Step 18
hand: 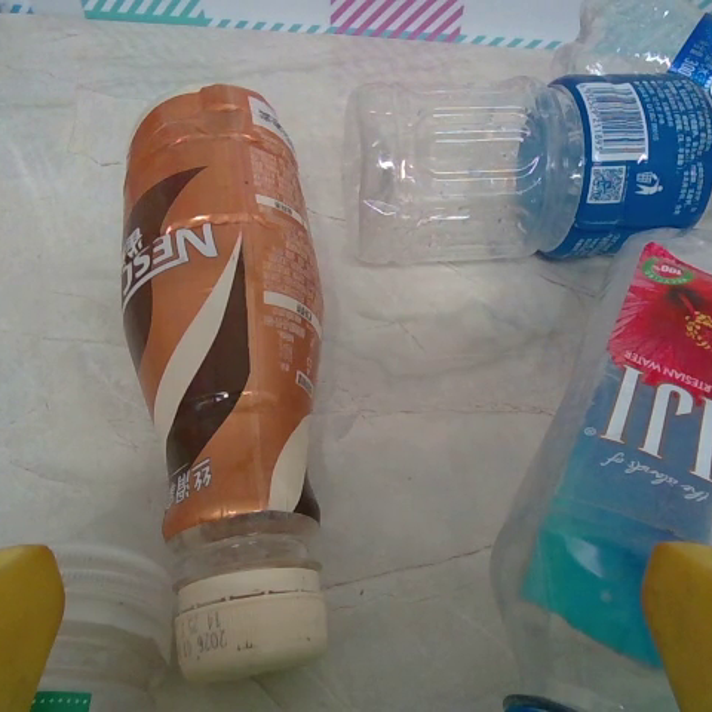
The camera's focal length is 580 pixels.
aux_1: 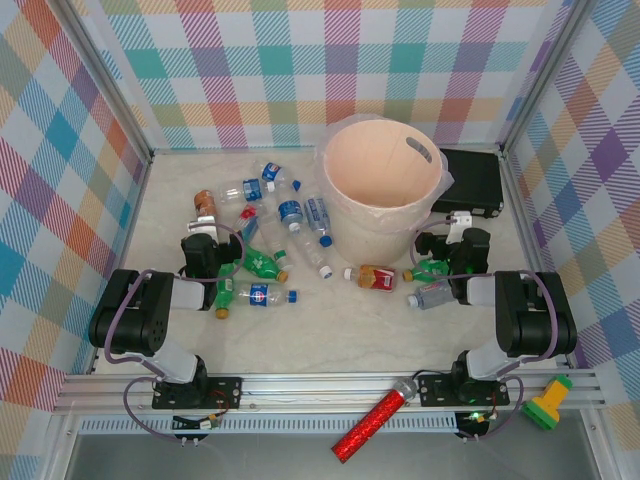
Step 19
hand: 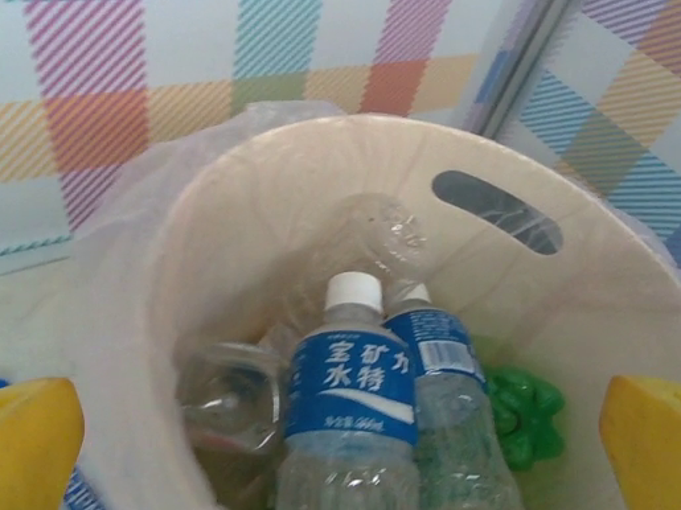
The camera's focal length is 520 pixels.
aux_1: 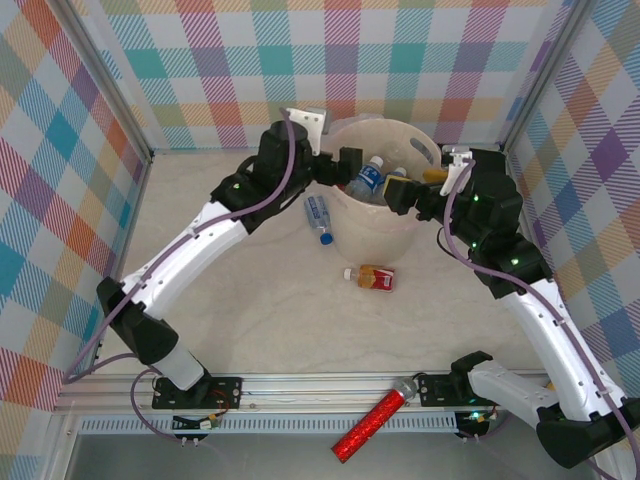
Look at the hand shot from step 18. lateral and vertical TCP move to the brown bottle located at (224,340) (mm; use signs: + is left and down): 29, -15
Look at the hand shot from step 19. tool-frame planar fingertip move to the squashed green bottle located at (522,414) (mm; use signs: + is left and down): -113, 177
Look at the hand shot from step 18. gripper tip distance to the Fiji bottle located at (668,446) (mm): 71
